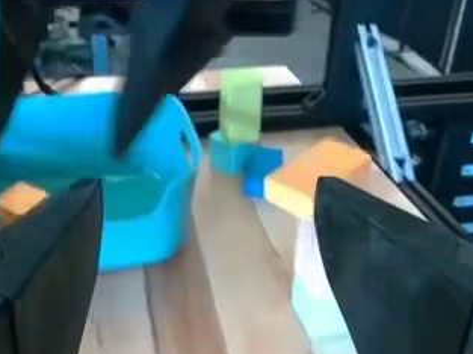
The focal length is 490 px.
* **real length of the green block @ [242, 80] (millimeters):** 65
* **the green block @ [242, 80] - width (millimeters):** 35
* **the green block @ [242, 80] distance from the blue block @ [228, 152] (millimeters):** 69
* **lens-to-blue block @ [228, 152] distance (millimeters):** 448
